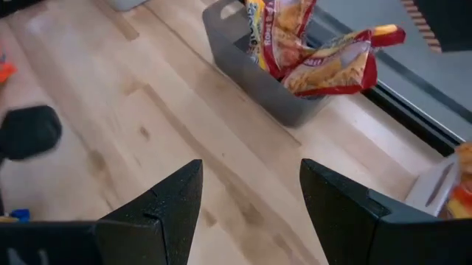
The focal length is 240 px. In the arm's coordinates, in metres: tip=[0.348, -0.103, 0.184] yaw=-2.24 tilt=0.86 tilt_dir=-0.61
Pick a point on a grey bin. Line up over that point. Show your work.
Grey bin: pixel (254, 84)
Spot straight below the gripper: (254, 226)
Error right in the image ≈ 0.005 m
Error up in the image ≈ 0.168 m
Image right, in the arm's axes = (cos(yaw), sin(yaw)) = (cos(-2.24), sin(-2.24)) = (-0.620, -0.784)
Image up, in the arm's axes = (-sin(yaw), cos(yaw)) = (0.784, -0.620)
Move = error right × image right + error up × image up = 0.005 × (-0.620, -0.784) + 0.168 × (0.784, -0.620) = (0.129, -0.108) m
Target = tip + move = (0.348, -0.103) + (0.129, -0.108) = (0.477, -0.211) m
Length of the move = √(0.129² + (-0.108)²) = 0.168 m
Lined up before moving (within 0.02 m)? 0.168 ≥ 0.02, so no
